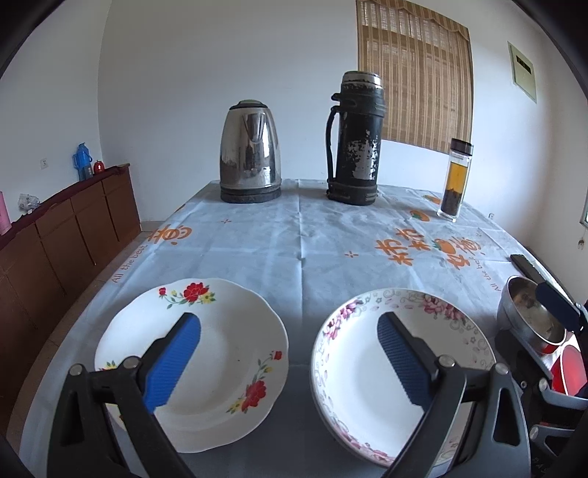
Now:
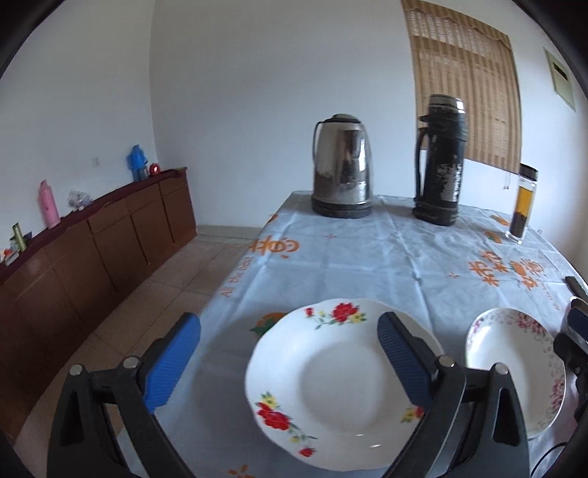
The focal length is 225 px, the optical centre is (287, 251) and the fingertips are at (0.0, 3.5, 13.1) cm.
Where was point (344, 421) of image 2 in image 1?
[178, 399]
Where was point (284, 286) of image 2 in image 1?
[162, 270]
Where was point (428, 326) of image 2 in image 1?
[297, 309]
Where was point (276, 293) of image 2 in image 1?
[153, 277]
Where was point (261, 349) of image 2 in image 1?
[113, 326]
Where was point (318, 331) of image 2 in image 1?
[169, 310]
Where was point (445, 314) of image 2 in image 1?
[325, 296]
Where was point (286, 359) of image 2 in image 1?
[136, 335]
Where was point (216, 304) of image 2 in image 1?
[105, 289]
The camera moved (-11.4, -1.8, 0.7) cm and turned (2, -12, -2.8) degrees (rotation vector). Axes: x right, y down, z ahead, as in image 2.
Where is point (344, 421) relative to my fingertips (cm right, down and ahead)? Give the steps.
In image 1: (178, 399)
Lens distortion: too large to triangulate
Estimated depth ≈ 14.2 cm
Right of the camera ≈ 4.8 cm
Down from the camera ≈ 14.0 cm
From the fingertips = (right, down, depth) - fingertips = (4.8, 14.0, 14.2) - (0.0, 3.5, 13.1) = (4.8, 10.5, 1.1) cm
Between the fingers? no
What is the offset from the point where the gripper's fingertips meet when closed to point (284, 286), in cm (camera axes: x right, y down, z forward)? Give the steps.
In image 1: (162, 270)
Lens distortion: too large to triangulate
Estimated depth ≈ 31.3 cm
Right of the camera = (x - centre x) · depth / focal length = (284 - 287) · 31.3 / 225 = -0.4 cm
Down from the camera = (y - centre y) · depth / focal length = (286 - 251) · 31.3 / 225 = 4.9 cm
From the fingertips = (right, down, depth) - fingertips = (-0.4, 4.9, 31.3) - (0.0, 3.5, 13.1) = (-0.4, 1.4, 18.2) cm
Between the fingers? no
